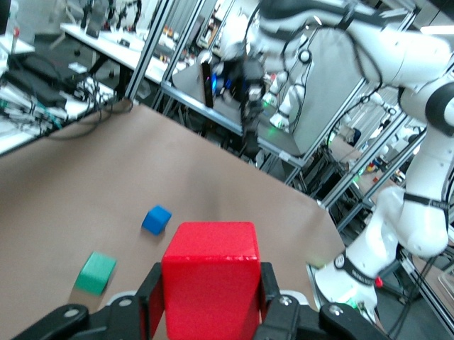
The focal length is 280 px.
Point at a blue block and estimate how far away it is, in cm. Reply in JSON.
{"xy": [158, 216], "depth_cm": 72.1}
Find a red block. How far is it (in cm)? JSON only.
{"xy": [211, 258], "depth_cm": 14.4}
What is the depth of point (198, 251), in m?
0.150
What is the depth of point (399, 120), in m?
1.386
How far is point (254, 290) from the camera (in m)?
0.144
